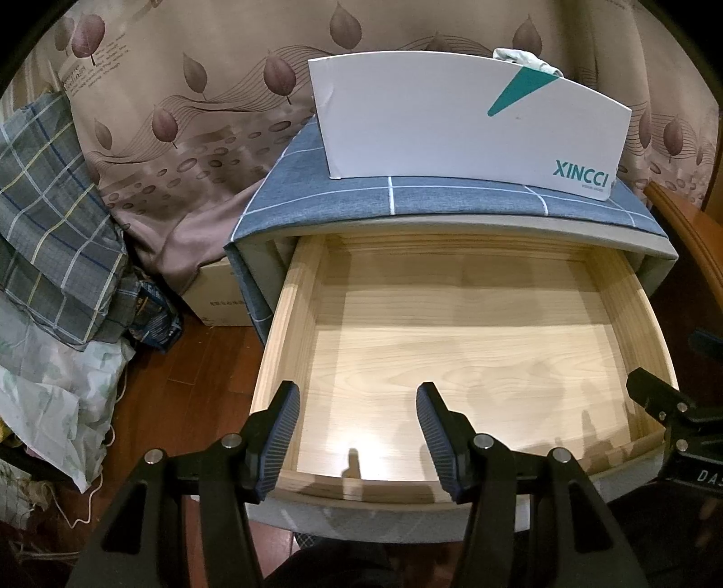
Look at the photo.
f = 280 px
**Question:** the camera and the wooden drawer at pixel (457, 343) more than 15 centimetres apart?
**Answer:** yes

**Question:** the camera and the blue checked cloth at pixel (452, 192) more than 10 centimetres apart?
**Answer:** yes

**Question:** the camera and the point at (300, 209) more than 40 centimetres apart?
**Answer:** no

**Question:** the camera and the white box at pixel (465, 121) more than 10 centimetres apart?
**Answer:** yes

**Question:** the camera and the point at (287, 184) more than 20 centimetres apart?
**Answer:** yes

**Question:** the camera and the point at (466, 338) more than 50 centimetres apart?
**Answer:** no

